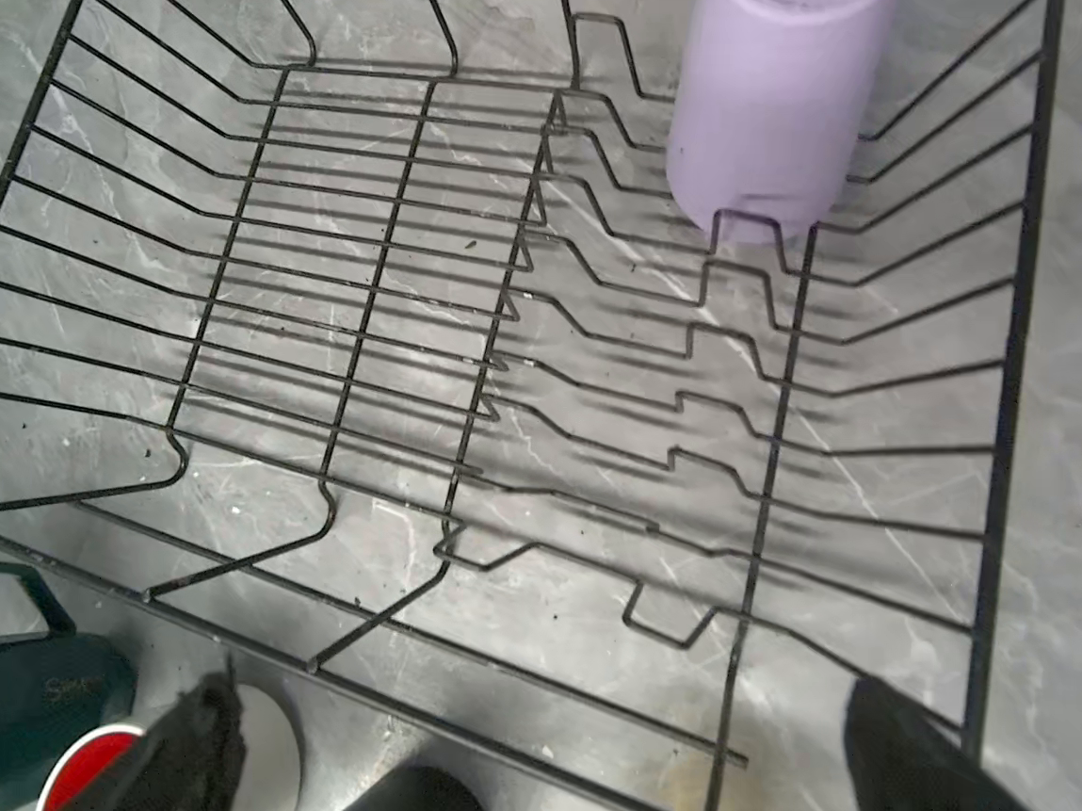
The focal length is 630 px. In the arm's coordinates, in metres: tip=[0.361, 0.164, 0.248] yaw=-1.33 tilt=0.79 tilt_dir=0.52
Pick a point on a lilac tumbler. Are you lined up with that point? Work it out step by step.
Lilac tumbler: at (783, 68)
Spot straight below the gripper: (658, 596)
Gap right in the picture ≈ 0.061 m
Gap up in the picture ≈ 0.162 m
Picture right, in the arm's axes = (cos(yaw), sin(yaw)) = (cos(-1.33), sin(-1.33)) = (0.238, -0.971)
Picture up, in the arm's axes = (-sin(yaw), cos(yaw)) = (0.971, 0.238)
Move = gap right × picture right + gap up × picture up = 0.061 × (0.238, -0.971) + 0.162 × (0.971, 0.238) = (0.172, -0.021) m
New position = tip + move = (0.361, 0.164) + (0.172, -0.021) = (0.533, 0.143) m
Length of the move = √(0.172² + (-0.021)²) = 0.173 m
Lined up (within 0.02 m)? 0.173 ≥ 0.02, so no
